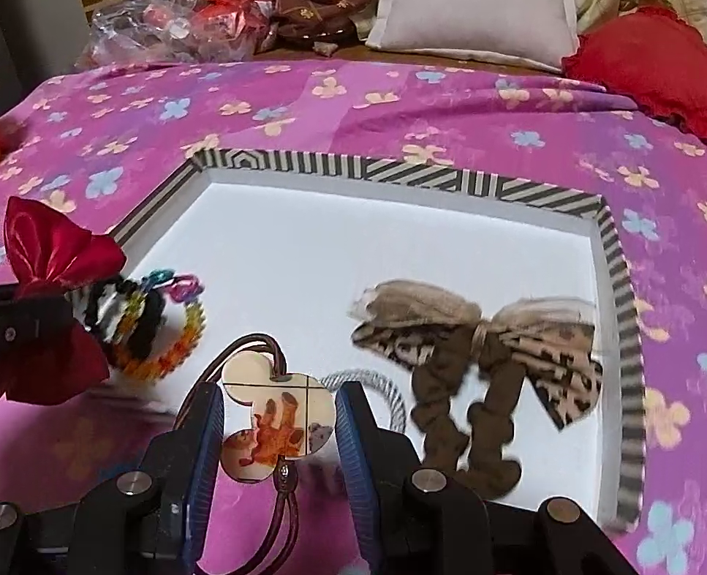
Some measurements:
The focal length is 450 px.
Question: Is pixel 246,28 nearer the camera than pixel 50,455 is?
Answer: No

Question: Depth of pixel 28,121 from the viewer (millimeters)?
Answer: 577 millimetres

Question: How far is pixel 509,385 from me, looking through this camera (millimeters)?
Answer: 203 millimetres

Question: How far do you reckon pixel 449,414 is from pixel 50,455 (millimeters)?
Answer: 215 millimetres

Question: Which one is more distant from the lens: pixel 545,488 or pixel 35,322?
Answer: Pixel 545,488

